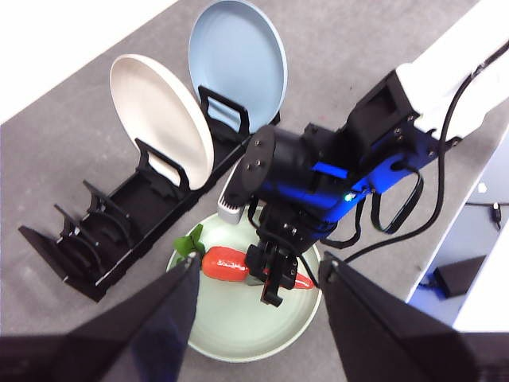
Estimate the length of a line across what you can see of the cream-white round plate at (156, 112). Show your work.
Physical size: about 19.3 cm
Opposite edges: (121, 56), (204, 183)
Size in the image = sqrt((204 - 121)^2 + (183 - 56)^2) = 152 px
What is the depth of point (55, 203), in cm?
59.4
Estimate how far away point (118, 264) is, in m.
0.491
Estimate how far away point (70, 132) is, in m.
0.686
